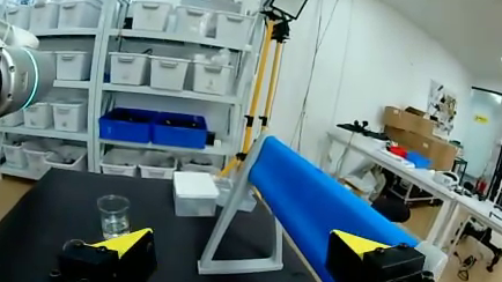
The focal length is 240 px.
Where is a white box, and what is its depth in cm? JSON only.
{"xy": [196, 190], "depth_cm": 58.6}
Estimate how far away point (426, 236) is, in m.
1.94
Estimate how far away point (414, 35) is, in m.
2.75
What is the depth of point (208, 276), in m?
0.40
